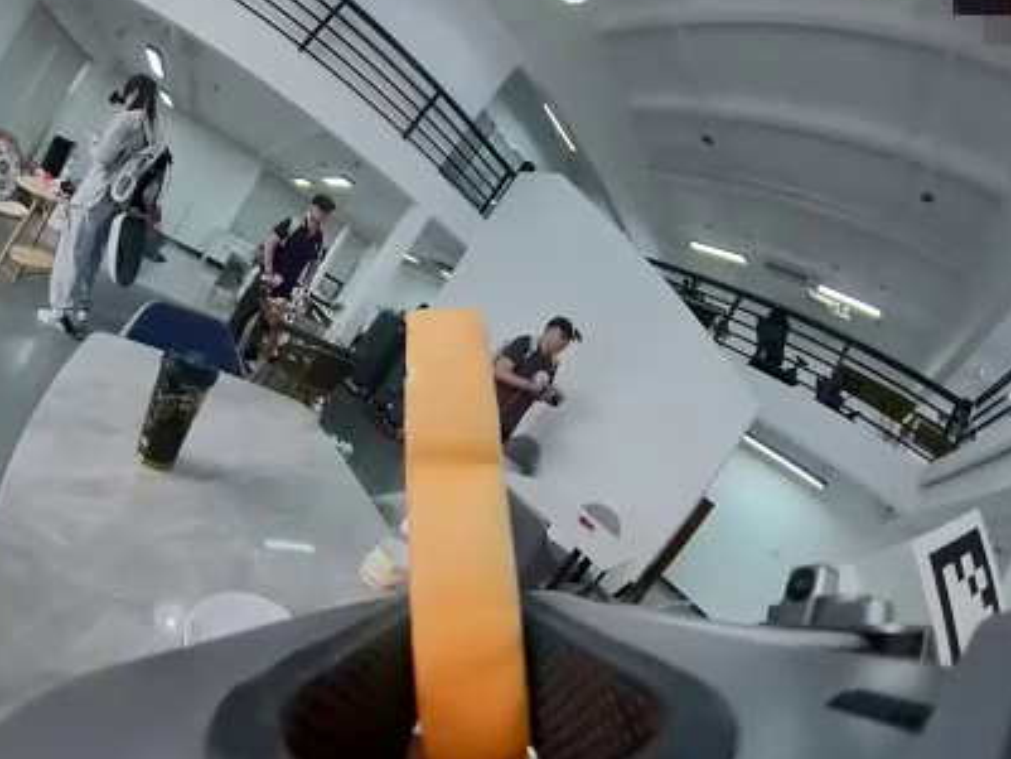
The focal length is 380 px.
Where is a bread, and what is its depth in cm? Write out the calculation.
Pixel: (457, 518)
Edges: (409, 588), (517, 580)
Size in the image = sqrt((517 - 409)**2 + (588 - 580)**2) = 108 px
Actual size ~ 2.8 cm
Distance from the camera = focal length * actual size / size in the image = 380 * 2.8 / 108 = 9.9 cm
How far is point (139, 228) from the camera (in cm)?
164.4
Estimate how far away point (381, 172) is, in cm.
371.9
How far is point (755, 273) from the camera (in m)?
5.339
